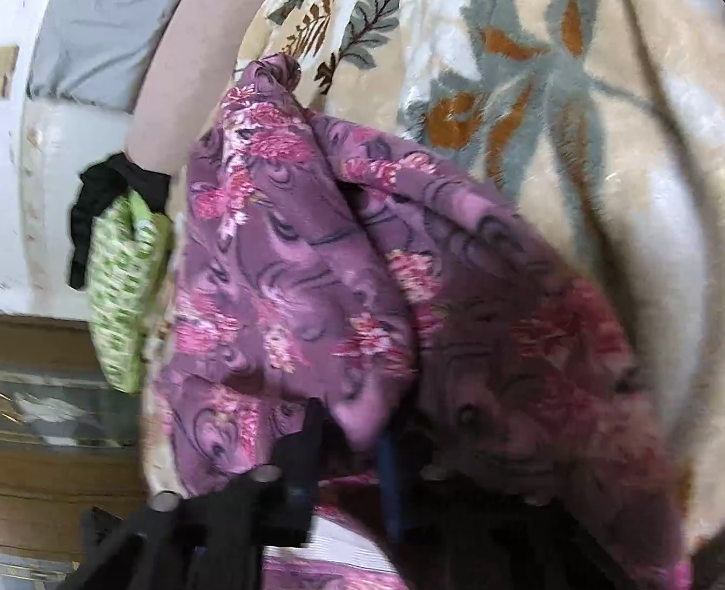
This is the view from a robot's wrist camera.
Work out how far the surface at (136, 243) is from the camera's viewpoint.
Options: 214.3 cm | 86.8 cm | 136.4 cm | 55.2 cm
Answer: 55.2 cm
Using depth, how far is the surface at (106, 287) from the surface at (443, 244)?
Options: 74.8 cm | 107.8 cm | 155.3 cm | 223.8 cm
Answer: 74.8 cm
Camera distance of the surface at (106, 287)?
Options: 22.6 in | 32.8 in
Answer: 22.6 in
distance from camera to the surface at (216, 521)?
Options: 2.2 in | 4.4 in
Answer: 2.2 in
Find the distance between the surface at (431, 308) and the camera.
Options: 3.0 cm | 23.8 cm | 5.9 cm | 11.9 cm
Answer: 11.9 cm
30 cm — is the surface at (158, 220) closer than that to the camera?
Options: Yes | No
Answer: No
